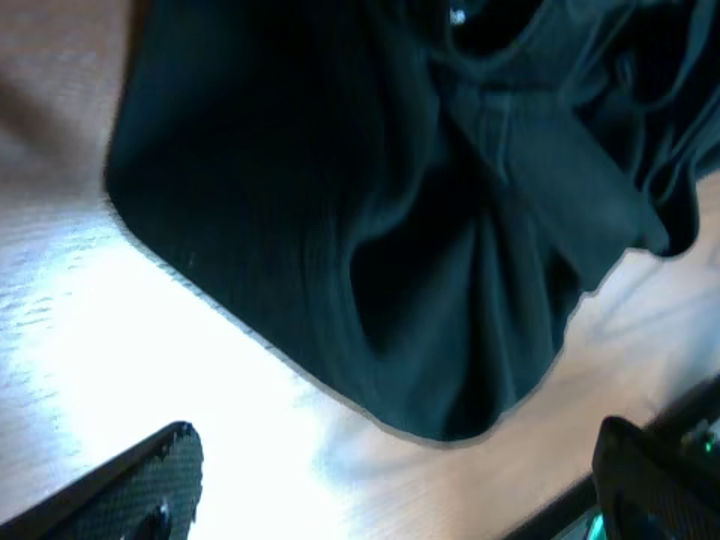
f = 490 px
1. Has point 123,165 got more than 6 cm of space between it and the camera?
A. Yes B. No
A.
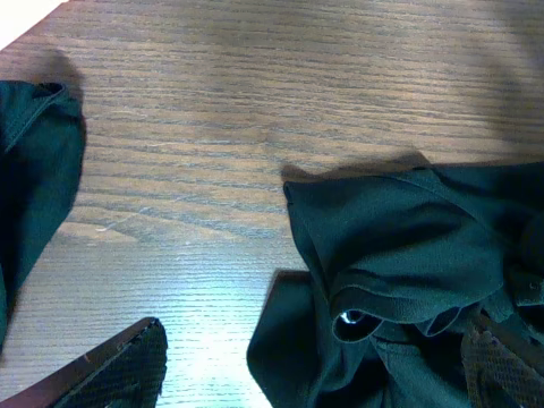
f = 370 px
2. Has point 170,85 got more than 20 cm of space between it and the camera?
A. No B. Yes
B.
